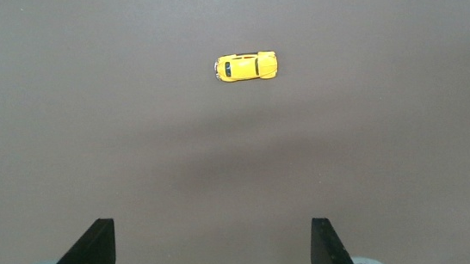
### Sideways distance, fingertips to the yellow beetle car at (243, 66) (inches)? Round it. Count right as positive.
1

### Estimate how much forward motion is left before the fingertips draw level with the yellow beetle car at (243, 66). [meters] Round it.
0.42

